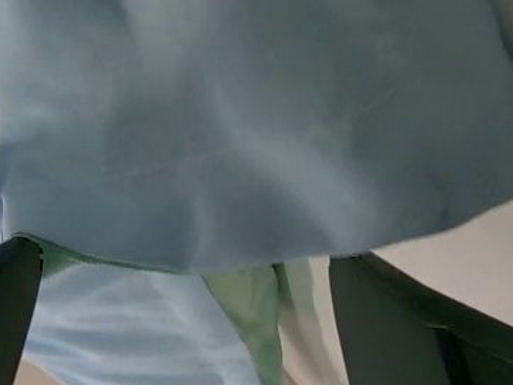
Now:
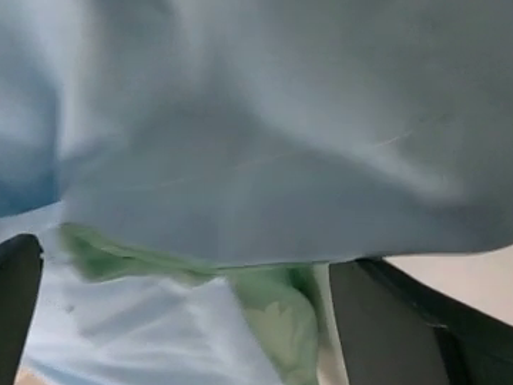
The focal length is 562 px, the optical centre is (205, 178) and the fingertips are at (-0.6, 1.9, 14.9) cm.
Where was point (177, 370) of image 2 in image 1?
[135, 331]
